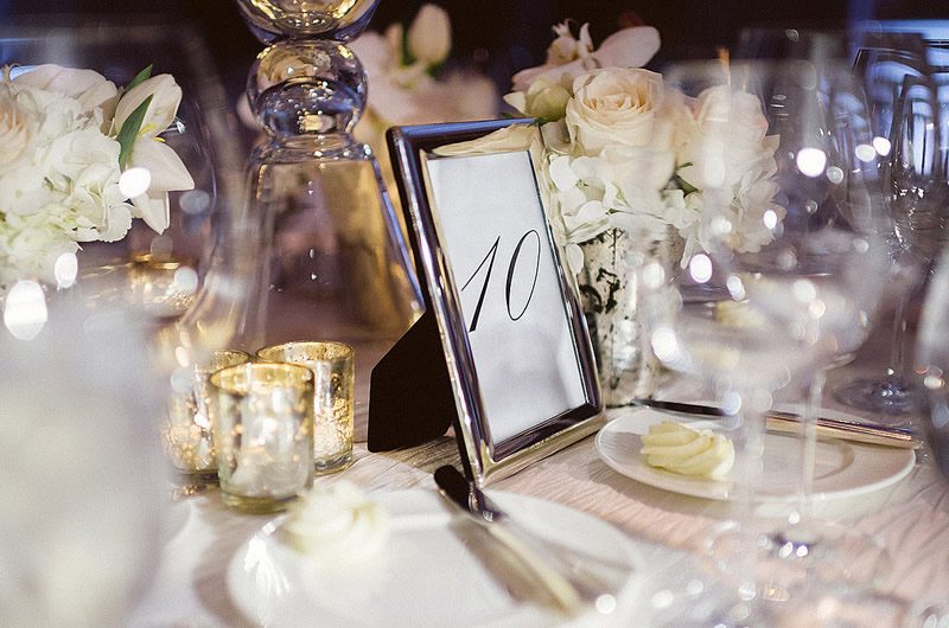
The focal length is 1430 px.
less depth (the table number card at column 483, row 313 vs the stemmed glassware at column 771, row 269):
The stemmed glassware.
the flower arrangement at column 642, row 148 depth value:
790 millimeters.
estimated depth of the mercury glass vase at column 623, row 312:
821 millimeters.
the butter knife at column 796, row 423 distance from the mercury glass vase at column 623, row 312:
122 millimeters.
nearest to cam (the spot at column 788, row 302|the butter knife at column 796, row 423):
The spot at column 788, row 302.
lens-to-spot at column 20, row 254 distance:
694 millimeters.
